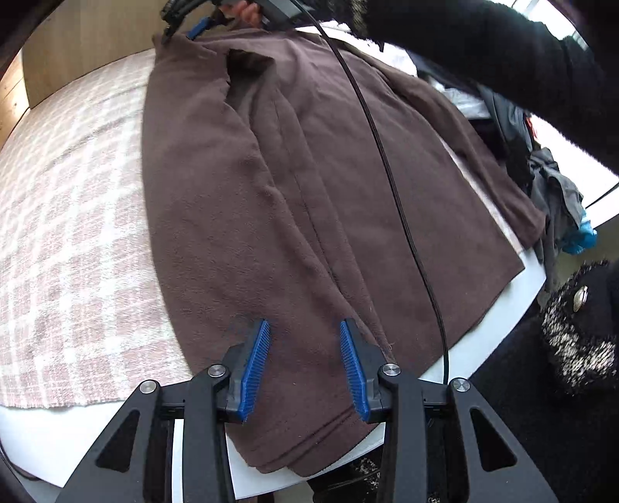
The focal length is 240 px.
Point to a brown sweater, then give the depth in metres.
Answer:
(293, 201), 0.159 metres

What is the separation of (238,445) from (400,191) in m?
0.223

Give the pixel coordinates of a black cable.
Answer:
[388,174]

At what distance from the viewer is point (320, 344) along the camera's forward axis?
0.412 ft

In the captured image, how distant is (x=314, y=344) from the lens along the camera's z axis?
4.92 inches

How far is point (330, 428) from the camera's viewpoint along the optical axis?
10.7 centimetres

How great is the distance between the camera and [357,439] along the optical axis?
0.107 meters

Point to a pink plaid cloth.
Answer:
(69, 216)

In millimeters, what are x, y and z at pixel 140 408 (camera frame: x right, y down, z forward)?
(-52, 45, 49)

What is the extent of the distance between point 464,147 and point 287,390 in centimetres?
36.6

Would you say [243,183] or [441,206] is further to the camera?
[441,206]

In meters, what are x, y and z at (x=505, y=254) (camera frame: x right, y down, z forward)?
(0.229, -0.007, 0.204)

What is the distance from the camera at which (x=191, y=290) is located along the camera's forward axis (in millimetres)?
121

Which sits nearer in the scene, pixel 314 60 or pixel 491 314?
pixel 491 314

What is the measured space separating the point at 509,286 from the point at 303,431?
258mm

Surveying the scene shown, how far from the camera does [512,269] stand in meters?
0.197

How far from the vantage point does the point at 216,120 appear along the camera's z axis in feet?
0.523

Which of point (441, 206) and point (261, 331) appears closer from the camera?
point (261, 331)

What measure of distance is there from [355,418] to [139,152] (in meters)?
0.266

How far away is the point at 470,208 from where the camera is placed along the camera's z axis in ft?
0.710
